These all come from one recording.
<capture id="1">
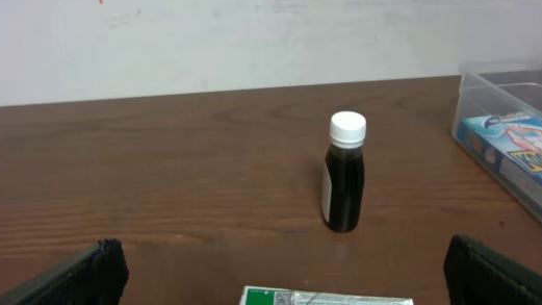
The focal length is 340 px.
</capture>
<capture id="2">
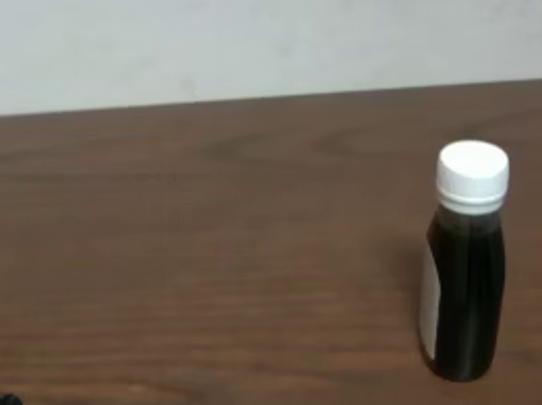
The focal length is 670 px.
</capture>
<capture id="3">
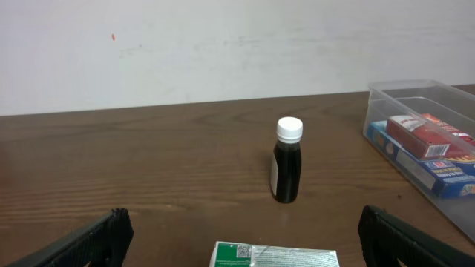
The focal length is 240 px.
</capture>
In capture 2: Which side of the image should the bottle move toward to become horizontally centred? left
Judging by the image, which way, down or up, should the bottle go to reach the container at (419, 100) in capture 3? up
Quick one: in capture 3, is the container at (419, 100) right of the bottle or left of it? right
